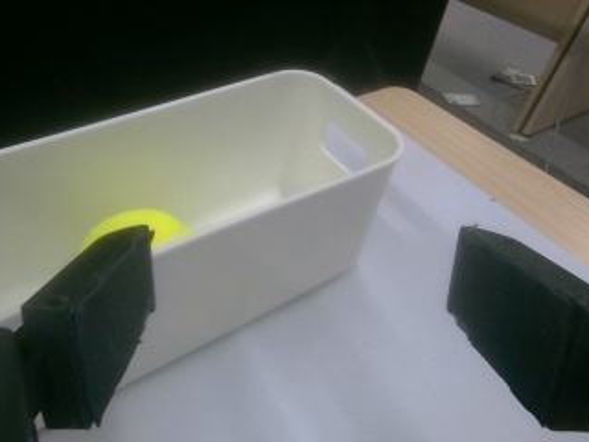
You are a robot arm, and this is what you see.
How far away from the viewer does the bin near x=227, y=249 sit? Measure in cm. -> 16.6 centimeters
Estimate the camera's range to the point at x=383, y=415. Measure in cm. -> 20.3 centimeters
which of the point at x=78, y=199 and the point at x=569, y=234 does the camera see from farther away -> the point at x=569, y=234
